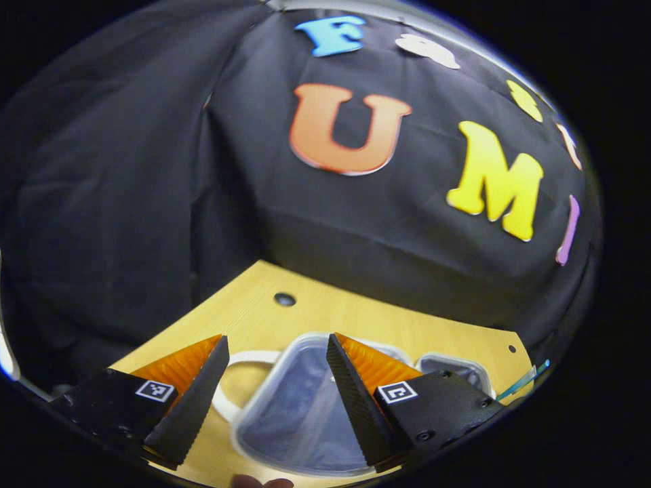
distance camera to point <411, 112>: 0.42 m
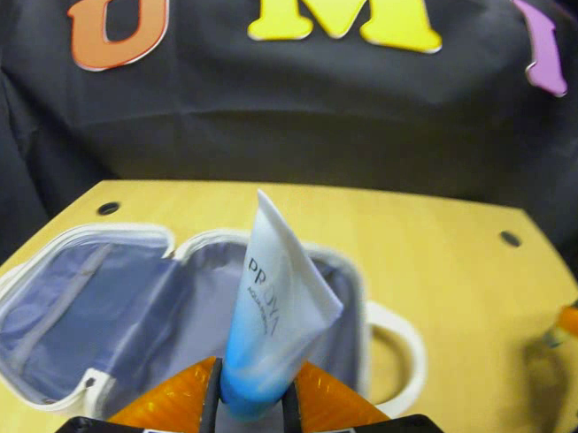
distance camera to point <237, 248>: 0.31 m
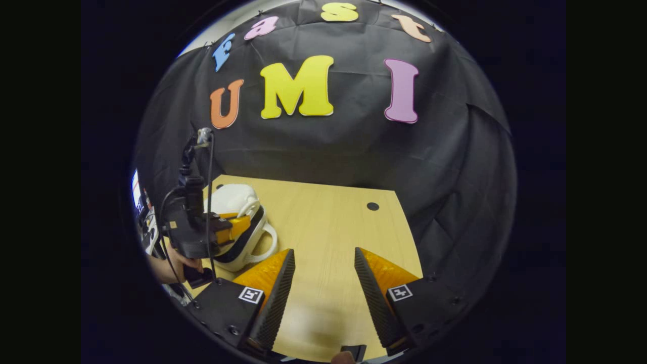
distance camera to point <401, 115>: 0.58 m
